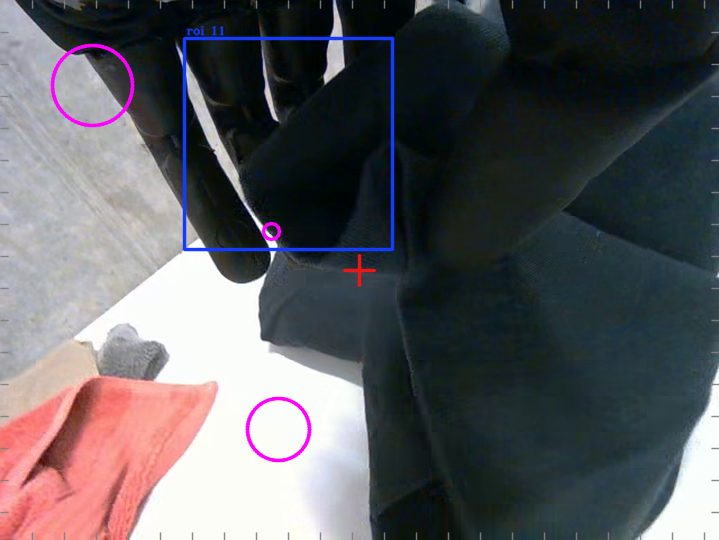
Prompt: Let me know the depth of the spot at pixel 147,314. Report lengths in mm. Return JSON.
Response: {"value_mm": 523}

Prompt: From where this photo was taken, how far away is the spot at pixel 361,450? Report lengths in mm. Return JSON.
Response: {"value_mm": 228}

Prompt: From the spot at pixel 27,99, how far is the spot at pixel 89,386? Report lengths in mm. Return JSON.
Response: {"value_mm": 431}

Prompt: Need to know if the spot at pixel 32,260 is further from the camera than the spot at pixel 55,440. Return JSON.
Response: {"value": true}

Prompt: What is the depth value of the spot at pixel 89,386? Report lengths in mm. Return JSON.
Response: {"value_mm": 313}

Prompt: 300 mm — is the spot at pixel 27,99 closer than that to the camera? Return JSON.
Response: {"value": false}

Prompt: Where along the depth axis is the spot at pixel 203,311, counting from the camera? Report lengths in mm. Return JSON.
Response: {"value_mm": 450}

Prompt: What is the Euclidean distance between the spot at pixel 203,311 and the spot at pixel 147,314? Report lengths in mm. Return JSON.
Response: {"value_mm": 120}

